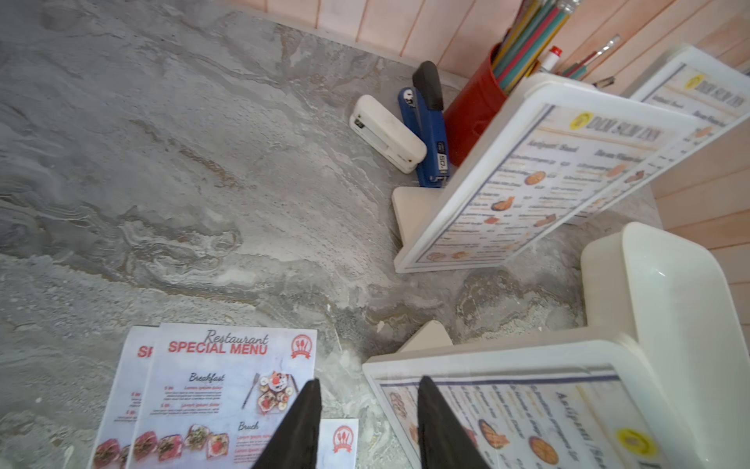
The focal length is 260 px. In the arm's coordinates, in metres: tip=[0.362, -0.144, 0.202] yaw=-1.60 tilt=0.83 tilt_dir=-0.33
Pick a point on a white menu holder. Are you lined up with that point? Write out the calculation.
White menu holder: at (566, 137)
Going straight down, the gripper lands at: (310, 352)
Gap right in the image ≈ 0.137 m
Gap up in the image ≈ 0.132 m
Image right, in the arm's axes = (cos(yaw), sin(yaw)) = (cos(-1.60), sin(-1.60)) = (-0.029, -1.000)
Image up, in the arm's axes = (-sin(yaw), cos(yaw)) = (1.000, -0.029)
Move = gap right × image right + gap up × image up = 0.137 × (-0.029, -1.000) + 0.132 × (1.000, -0.029) = (0.128, -0.141) m
Target = tip + move = (0.362, -0.144) + (0.128, -0.141) = (0.490, -0.285) m
Distance to move = √(0.128² + (-0.141)²) = 0.190 m
Lined up (within 0.02 m)? 0.190 ≥ 0.02, so no
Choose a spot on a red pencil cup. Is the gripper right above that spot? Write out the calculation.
Red pencil cup: at (477, 103)
Going straight down, the gripper lands at: (310, 352)
Gap right in the image ≈ 0.167 m
Gap up in the image ≈ 0.257 m
Image right, in the arm's axes = (cos(yaw), sin(yaw)) = (cos(-1.60), sin(-1.60)) = (-0.029, -1.000)
Image up, in the arm's axes = (-sin(yaw), cos(yaw)) = (1.000, -0.029)
Move = gap right × image right + gap up × image up = 0.167 × (-0.029, -1.000) + 0.257 × (1.000, -0.029) = (0.252, -0.174) m
Target = tip + move = (0.362, -0.144) + (0.252, -0.174) = (0.614, -0.318) m
Distance to move = √(0.252² + (-0.174)²) = 0.306 m
Lined up (within 0.02 m)? 0.306 ≥ 0.02, so no
